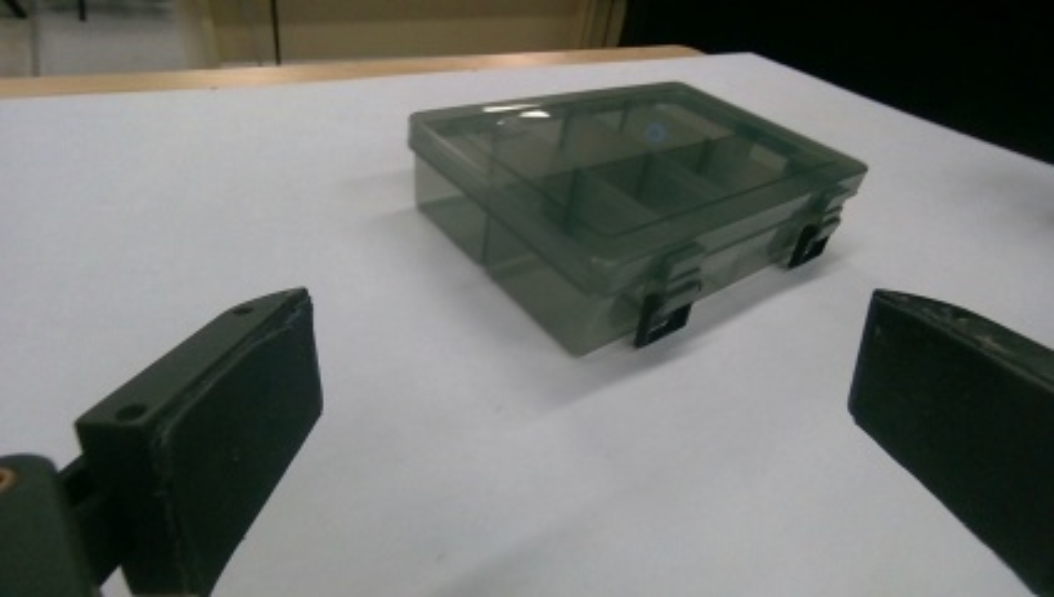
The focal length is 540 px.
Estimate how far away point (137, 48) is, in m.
2.312
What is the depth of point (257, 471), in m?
0.074
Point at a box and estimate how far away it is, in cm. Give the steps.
Position in the image: (587, 165)
Opposite edges: (450, 238), (855, 190)
Span in pixels = sqrt((855 - 450)^2 + (238 - 190)^2) = 408 px
Real span: about 20.3 cm
Depth = focal length * real span / span in pixels = 540 * 20.3 / 408 = 26.9 cm
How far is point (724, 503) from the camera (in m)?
0.168
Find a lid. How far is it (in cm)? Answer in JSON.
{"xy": [620, 170], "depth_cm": 25.9}
